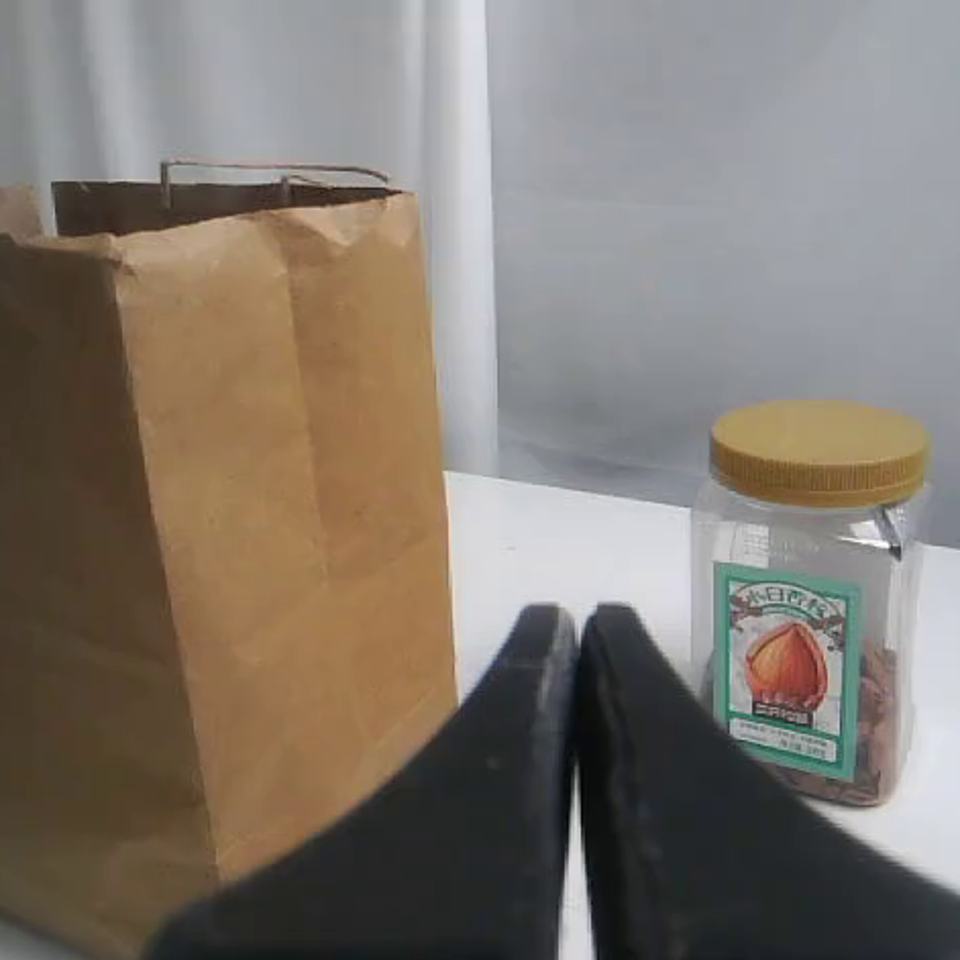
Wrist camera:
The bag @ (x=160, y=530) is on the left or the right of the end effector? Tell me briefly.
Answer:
Easy: left.
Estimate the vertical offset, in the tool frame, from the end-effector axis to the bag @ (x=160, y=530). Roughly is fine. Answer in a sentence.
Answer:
Go 51 mm down.
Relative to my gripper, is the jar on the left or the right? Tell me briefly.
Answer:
My answer: right.
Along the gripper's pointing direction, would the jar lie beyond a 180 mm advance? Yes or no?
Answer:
yes
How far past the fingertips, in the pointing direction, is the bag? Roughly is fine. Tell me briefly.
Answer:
166 mm more.
